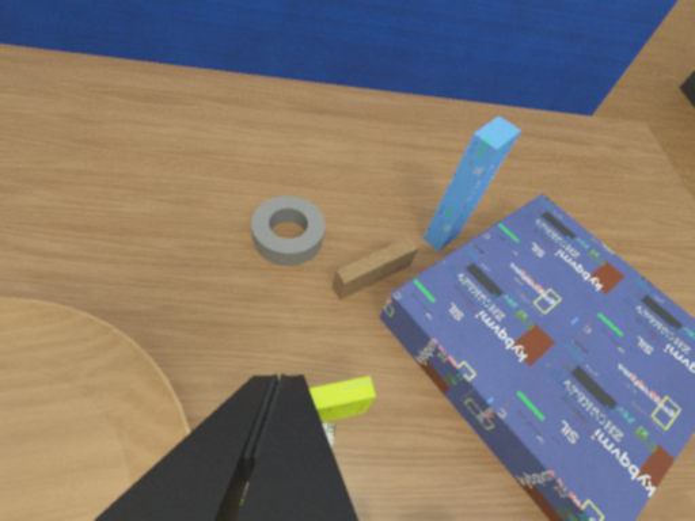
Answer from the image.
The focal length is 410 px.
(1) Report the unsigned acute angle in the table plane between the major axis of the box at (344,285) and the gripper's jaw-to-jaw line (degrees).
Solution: approx. 32 deg
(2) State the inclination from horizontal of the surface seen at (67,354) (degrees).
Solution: approx. 27 deg
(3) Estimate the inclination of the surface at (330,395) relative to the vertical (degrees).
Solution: approx. 90 deg
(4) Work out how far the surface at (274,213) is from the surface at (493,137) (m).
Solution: approx. 0.177 m
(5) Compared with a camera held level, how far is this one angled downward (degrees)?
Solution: approx. 56 deg
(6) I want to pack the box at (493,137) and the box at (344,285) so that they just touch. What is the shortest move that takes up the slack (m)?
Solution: approx. 0.028 m
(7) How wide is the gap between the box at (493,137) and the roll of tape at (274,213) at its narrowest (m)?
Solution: approx. 0.090 m
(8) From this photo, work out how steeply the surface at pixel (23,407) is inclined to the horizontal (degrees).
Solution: approx. 0 deg
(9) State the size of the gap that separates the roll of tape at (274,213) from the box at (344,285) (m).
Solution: approx. 0.031 m
